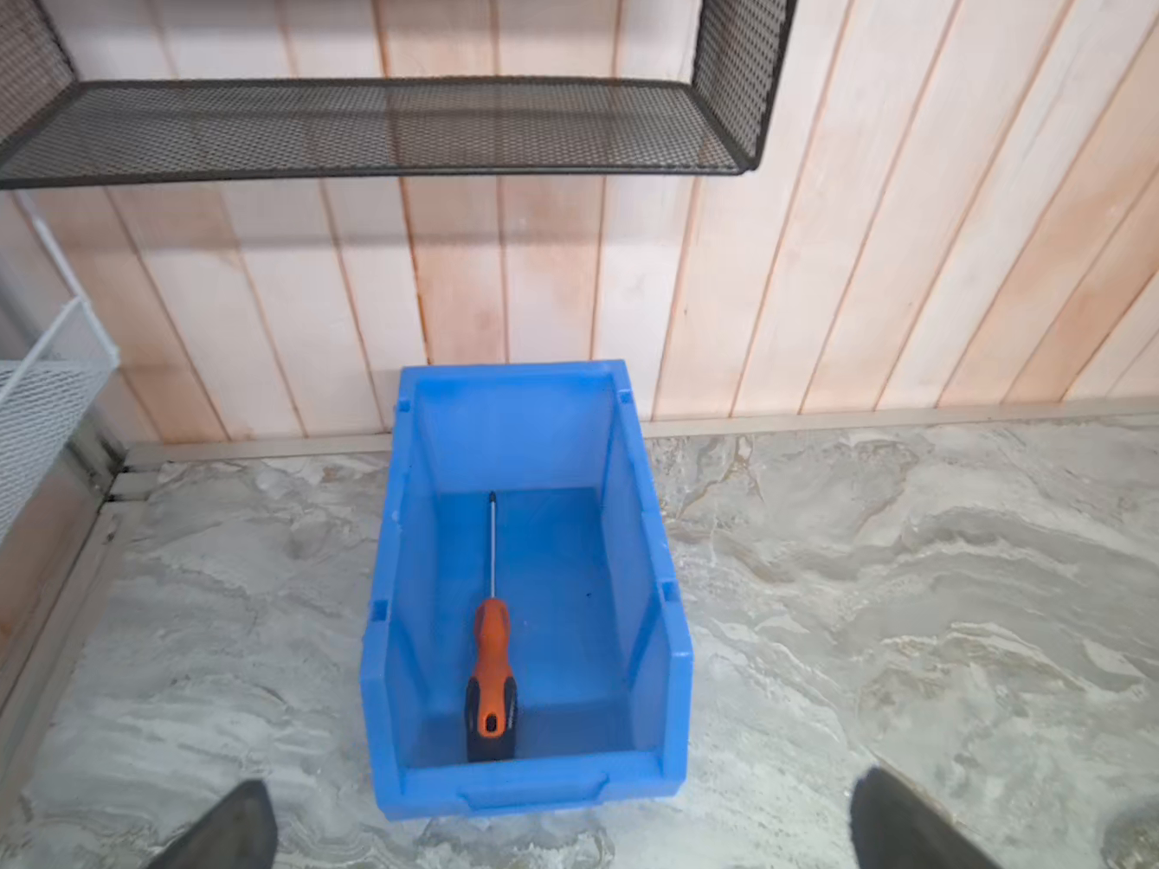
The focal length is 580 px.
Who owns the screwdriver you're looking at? I can't tell from the photo.
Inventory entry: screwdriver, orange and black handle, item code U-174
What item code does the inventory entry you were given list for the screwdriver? The item code listed is U-174.
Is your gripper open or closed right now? My gripper is open.
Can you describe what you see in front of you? A blue bin holding an orange and black screwdriver sits on a grey, marble-patterned surface. Behind it is a wall of pale wooden boards, with a dark mesh shelf above and part of a white mesh rack on the left.
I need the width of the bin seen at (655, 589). 15.2 cm
